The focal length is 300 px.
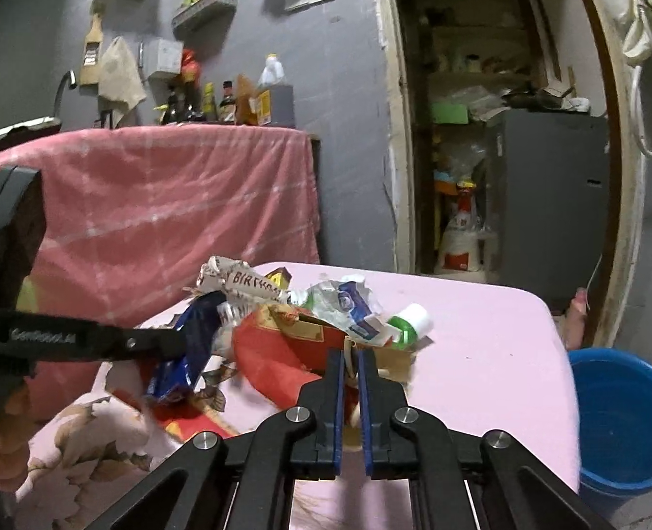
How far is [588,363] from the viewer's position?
310 millimetres

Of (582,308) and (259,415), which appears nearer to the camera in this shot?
(259,415)

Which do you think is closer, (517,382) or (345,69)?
(517,382)

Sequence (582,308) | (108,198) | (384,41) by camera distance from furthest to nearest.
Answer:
1. (582,308)
2. (384,41)
3. (108,198)

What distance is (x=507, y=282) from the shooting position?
3.511ft

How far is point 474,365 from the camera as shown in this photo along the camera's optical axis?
0.208 meters

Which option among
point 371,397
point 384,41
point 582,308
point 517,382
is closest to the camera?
point 371,397

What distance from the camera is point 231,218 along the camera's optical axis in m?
0.517

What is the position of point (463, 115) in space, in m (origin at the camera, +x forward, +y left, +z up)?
(1.551, -0.833, 0.943)

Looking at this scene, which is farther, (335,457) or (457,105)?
(457,105)

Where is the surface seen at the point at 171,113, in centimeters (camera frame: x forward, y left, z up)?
(78.3, 50.8, 49.1)

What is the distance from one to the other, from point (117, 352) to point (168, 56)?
109.1 centimetres

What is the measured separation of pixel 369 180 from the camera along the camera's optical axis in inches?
31.98

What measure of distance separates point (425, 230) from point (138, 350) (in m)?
1.573

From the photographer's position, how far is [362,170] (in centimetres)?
81.0

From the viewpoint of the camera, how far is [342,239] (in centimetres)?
90.4

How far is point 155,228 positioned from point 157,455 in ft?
1.020

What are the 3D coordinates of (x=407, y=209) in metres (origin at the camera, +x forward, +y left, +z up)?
(0.806, -0.226, 0.157)

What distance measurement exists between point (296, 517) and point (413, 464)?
10.4 cm

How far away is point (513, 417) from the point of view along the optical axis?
0.484 ft

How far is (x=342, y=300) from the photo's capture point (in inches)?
8.53

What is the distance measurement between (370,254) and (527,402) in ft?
2.429

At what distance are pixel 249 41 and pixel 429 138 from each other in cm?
104.4
